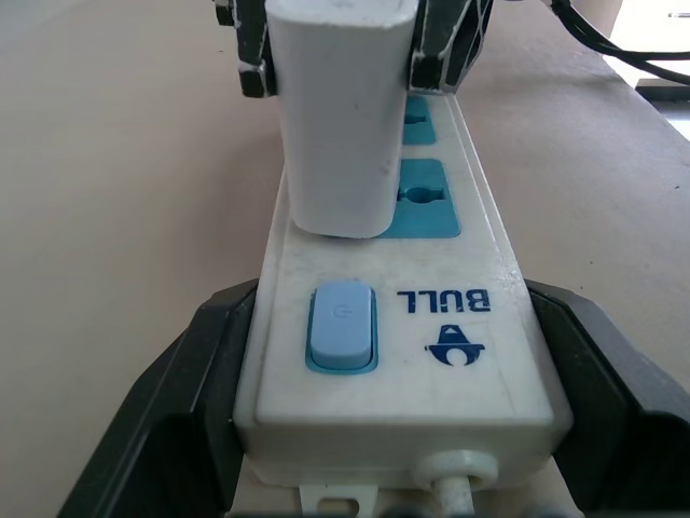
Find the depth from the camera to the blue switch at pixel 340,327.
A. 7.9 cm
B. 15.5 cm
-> A
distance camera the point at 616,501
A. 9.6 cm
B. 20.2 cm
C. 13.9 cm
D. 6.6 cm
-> D
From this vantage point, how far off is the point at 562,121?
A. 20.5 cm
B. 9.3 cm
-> A
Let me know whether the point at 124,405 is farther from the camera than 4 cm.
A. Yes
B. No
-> A
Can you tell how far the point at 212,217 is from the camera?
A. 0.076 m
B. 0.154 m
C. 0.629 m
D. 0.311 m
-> B
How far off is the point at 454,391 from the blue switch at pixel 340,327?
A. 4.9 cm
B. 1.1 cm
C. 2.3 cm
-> C
